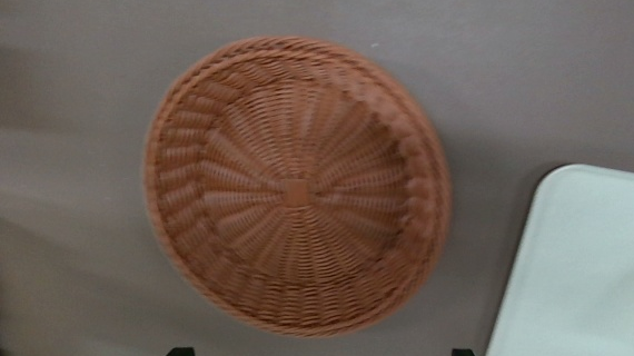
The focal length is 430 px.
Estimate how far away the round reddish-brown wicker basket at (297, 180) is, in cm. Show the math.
True size ≈ 28.8 cm
Opposite edges: (145, 186), (449, 186)
Size in the image = 449 − 145 = 304 px
Distance from the camera = focal length × true size / size in the image = 430 × 28.8 / 304 = 40.7 cm
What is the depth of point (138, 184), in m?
0.479
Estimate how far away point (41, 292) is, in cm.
54.9
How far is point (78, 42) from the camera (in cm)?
43.5
